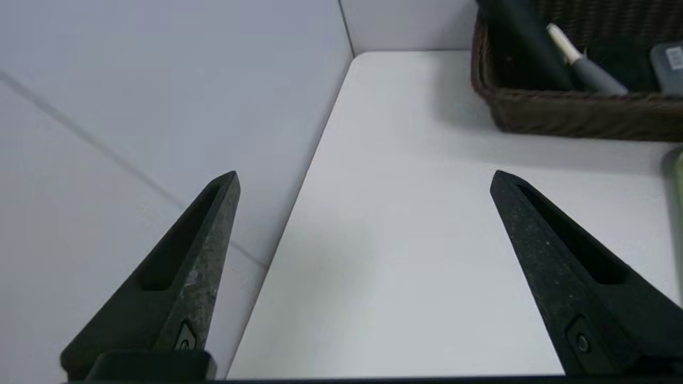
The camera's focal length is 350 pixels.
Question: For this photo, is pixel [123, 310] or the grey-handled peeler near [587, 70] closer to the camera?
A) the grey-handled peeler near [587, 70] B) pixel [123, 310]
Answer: B)

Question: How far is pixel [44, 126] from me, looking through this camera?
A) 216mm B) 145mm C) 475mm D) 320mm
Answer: A)

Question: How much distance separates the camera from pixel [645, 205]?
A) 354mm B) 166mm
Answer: A)

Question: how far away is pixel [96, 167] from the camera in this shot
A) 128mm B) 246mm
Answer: B)

